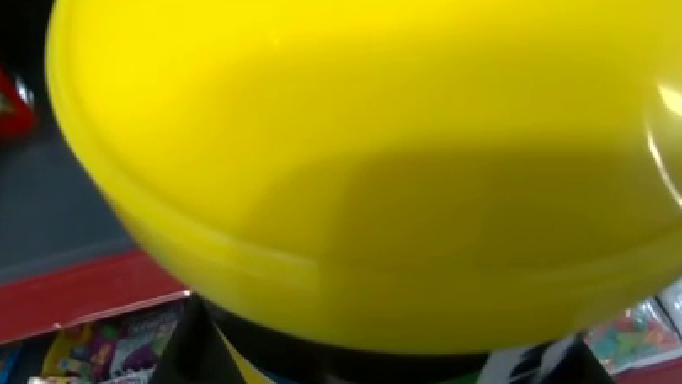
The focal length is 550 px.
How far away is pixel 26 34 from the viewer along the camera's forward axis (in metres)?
0.48

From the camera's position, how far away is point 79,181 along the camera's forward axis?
0.39 m

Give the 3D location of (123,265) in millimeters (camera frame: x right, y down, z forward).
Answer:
(-133, 46, 326)

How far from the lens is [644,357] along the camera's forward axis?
618 millimetres

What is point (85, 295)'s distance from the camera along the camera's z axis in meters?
0.33

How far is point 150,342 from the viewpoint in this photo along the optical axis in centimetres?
74.7

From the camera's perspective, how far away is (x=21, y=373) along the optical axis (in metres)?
0.75

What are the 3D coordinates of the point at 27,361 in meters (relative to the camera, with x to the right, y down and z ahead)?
(-0.456, 0.247, 0.759)

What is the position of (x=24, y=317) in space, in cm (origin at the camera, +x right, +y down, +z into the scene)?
(-20.4, 8.1, 33.8)

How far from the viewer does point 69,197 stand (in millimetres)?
374

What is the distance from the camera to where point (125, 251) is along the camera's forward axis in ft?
1.07

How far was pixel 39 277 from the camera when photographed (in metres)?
0.33
